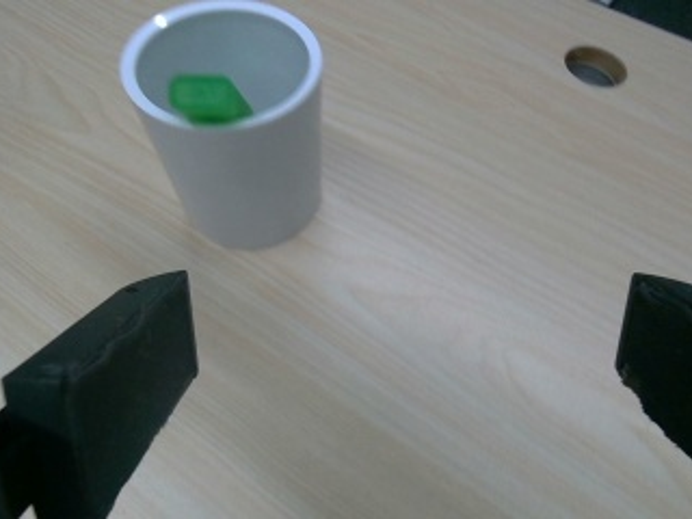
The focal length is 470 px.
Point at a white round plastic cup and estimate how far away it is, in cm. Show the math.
Pixel: (243, 165)
Edge pixels: (145, 125), (318, 125)
Apparent span = 318 - 145 = 173 px
Real span ≈ 7.3 cm
Depth = focal length × real span / apparent span = 470 × 7.3 / 173 = 19.8 cm
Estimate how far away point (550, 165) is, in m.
0.315
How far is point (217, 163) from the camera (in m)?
0.200
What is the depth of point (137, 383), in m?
0.072
